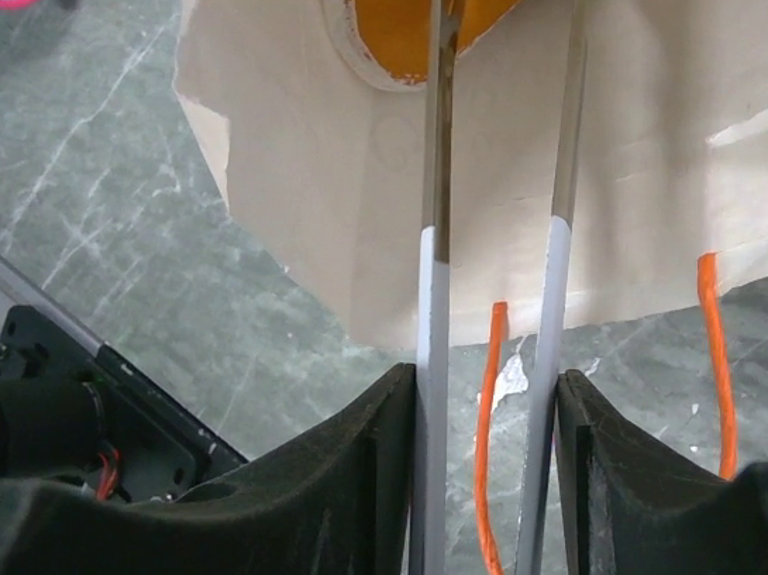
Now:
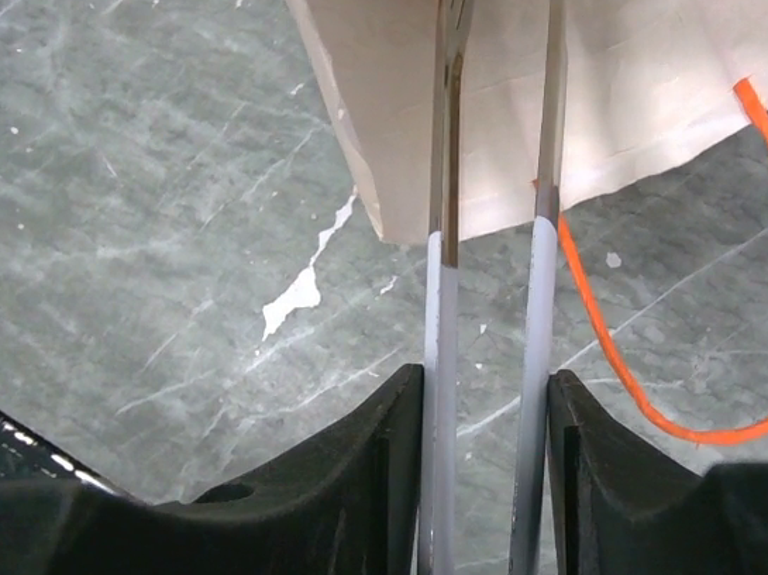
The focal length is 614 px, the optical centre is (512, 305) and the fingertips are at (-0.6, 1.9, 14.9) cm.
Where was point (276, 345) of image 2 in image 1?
[491, 431]
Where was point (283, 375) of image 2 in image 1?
[499, 459]
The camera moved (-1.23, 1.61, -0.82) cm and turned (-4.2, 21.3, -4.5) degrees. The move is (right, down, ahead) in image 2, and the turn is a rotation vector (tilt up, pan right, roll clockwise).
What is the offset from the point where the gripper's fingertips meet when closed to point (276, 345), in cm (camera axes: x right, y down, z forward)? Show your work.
Same point in image 1: (491, 431)
Lens distortion: small
Corrected for the turn = (491, 431) rotated by (4.2, -21.3, 4.5) degrees = (241, 382)
Shift in y = 382 − 345 = 37 px
Pixels from centre = 382 − 305 = 77 px
Depth = (focal length × move down − pixels from centre × move ahead) / shift = (614 × 1.61 − 77 × (-0.82)) / 37 = (988.54 − (-63.14)) / 37 = 1051.68 / 37 = 28.4 cm
Right of the camera = (x − centre x) × depth / focal length = (276 − 512) × 28.4 / 614 = -10.9 cm
Down from the camera = (y − centre y) × depth / focal length = (345 − 305) × 28.4 / 614 = 1.9 cm
From the fingertips = (right, down, depth) − fingertips = (-10.9, 1.9, 28.4) − (-0.6, 1.9, 14.9) = (-10.3, 0.0, 13.5) cm
Would closing now pinch that exact spot? no
